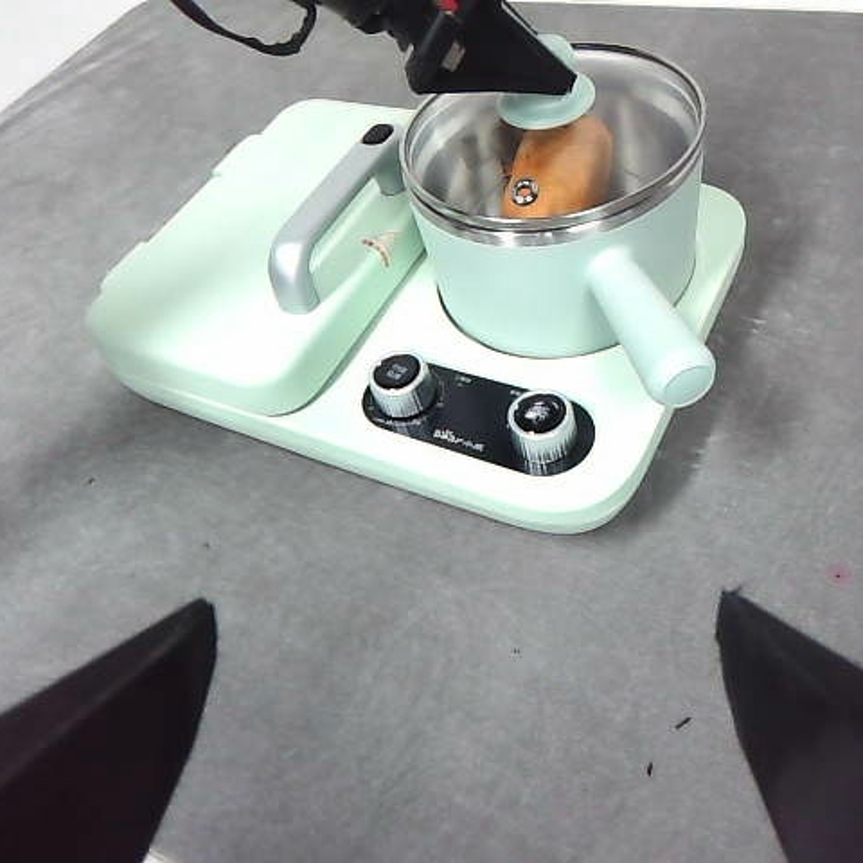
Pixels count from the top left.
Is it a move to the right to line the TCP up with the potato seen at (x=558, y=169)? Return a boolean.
true
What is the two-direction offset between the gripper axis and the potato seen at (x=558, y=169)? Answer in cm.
4.7 cm right, 4.6 cm up
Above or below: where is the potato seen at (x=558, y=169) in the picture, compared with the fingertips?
above
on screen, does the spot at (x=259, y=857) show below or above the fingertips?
below
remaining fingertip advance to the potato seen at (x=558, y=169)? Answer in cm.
32.8 cm
